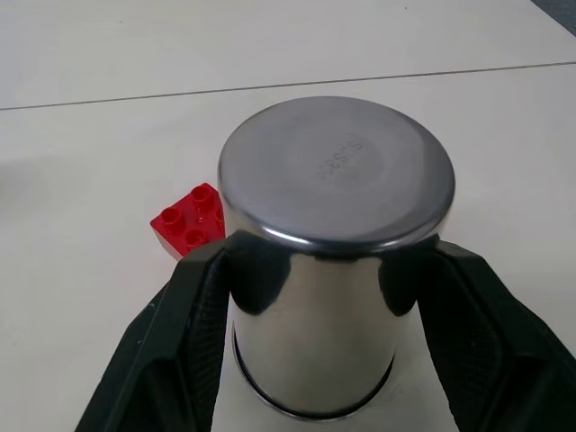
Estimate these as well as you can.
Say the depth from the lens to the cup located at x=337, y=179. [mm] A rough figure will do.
75 millimeters
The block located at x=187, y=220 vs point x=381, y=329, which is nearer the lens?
point x=381, y=329
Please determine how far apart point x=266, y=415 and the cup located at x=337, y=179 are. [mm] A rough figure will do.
81 millimeters
